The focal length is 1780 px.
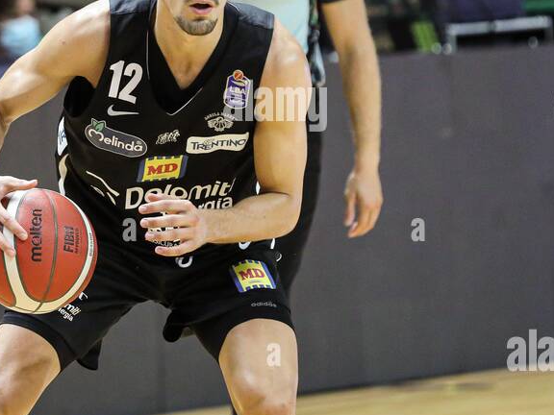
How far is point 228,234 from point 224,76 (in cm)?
44

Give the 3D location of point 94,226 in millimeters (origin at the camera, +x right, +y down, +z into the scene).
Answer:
(-488, 50, 4765)

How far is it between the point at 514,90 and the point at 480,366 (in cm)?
139

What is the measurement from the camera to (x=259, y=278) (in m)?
4.74

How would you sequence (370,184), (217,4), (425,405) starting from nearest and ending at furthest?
(217,4), (370,184), (425,405)

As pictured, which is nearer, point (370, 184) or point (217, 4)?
point (217, 4)

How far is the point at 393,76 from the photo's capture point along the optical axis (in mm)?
8578

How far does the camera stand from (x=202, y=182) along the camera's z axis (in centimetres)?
475

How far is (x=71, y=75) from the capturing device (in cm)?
462

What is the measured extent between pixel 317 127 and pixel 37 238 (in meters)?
1.89

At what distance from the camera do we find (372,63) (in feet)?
18.5

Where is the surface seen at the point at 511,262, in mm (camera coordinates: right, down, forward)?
(1171, 276, 8905)

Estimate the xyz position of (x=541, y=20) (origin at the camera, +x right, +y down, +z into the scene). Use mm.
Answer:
(1411, -1000, 9482)

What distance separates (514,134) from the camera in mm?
8924

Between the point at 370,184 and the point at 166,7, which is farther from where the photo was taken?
the point at 370,184

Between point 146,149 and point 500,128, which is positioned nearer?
point 146,149

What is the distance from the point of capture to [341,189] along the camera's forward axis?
8.54 metres

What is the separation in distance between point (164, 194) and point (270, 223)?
29cm

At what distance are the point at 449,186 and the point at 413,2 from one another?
0.94 m

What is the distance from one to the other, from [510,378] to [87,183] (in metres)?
4.33

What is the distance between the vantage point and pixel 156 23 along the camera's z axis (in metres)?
4.65

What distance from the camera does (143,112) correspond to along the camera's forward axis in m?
4.62

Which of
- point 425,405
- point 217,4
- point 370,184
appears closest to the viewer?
point 217,4
